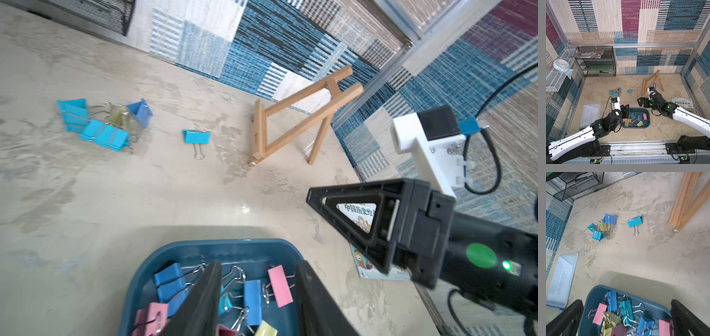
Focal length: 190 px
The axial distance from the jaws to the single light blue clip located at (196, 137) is 30.6 centimetres.
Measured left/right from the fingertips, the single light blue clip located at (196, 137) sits 13.2 centimetres left.
